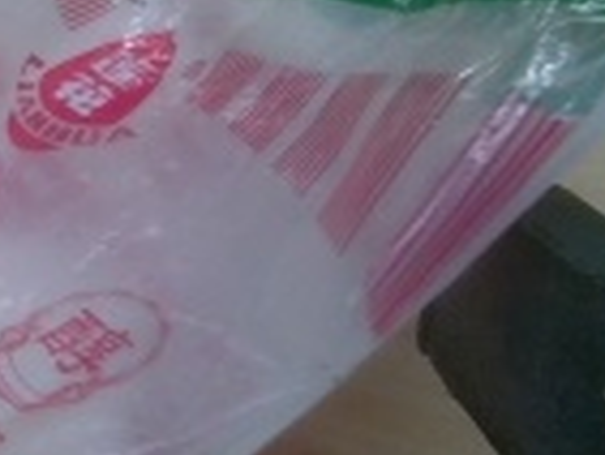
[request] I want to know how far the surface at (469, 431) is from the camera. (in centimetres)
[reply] 14.1
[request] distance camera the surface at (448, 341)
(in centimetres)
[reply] 10.1
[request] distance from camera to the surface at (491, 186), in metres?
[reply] 0.086
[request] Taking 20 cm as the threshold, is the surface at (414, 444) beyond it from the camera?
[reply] no
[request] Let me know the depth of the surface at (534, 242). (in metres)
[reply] 0.087
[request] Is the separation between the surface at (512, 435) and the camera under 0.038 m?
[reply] no
